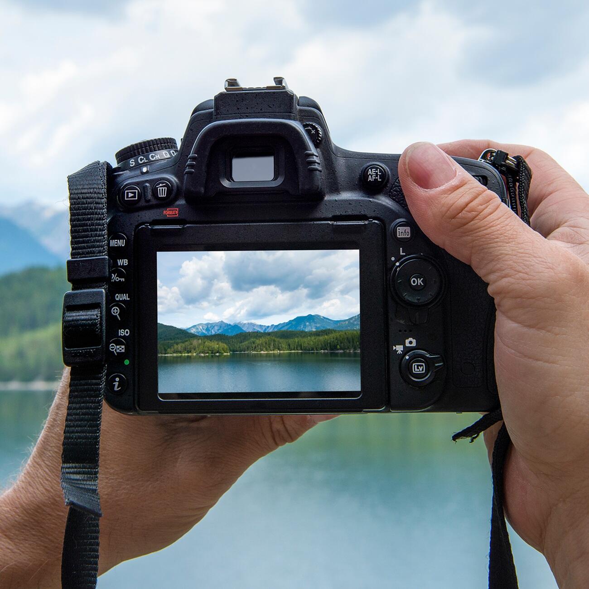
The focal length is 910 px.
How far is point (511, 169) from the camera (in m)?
0.289
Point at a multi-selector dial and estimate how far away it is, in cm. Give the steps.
Pixel: (416, 281)
Edge pixels: (396, 265), (437, 297)
Span in pixels = √((437 - 396)² + (297 - 265)²) = 52 px
Physical span ≈ 1.6 cm
Depth = focal length · physical span / span in pixels = 910 · 1.6 / 52 = 28.0 cm
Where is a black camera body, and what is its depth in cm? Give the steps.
Pixel: (282, 219)
Edge pixels: (108, 202), (490, 352)
Span in pixels = √((490 - 108)² + (352 - 202)²) = 410 px
Physical span ≈ 12.7 cm
Depth = focal length · physical span / span in pixels = 910 · 12.7 / 410 = 28.2 cm
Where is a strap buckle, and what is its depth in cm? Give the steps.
Pixel: (84, 327)
Edge pixels: (81, 365), (86, 290)
Span in pixels = √((86 - 81)² + (365 - 290)²) = 75 px
Physical span ≈ 2.3 cm
Depth = focal length · physical span / span in pixels = 910 · 2.3 / 75 = 27.9 cm
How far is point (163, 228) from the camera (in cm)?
28.0
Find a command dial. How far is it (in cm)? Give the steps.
Pixel: (147, 151)
Edge pixels: (115, 158), (177, 145)
Span in pixels = √((177 - 115)² + (158 - 145)²) = 63 px
Physical span ≈ 2.1 cm
Depth = focal length · physical span / span in pixels = 910 · 2.1 / 63 = 30.3 cm
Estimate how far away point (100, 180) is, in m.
0.282
